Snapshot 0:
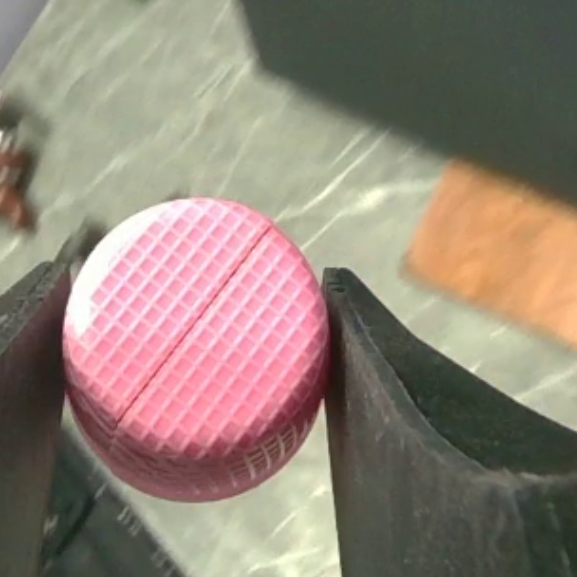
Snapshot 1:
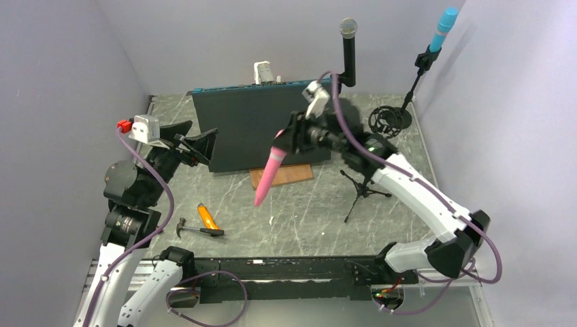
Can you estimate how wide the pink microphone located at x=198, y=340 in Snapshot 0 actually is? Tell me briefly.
My estimate is 0.038m.
